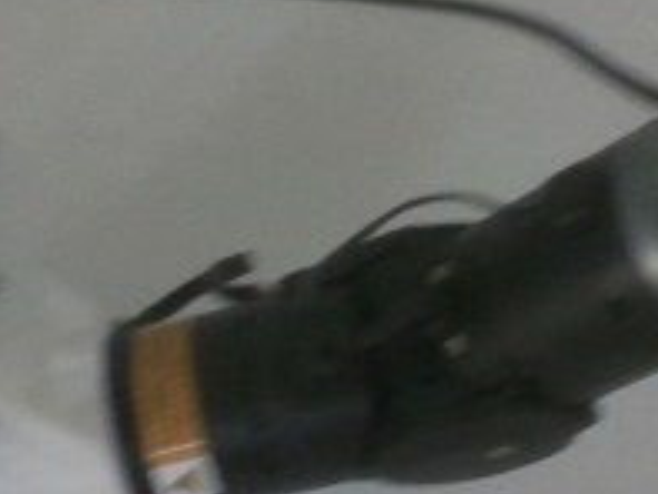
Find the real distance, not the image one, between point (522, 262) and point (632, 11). About 13.8 inches
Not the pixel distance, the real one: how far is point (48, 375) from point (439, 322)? About 4.1 inches
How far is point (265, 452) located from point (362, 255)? About 2.4 inches
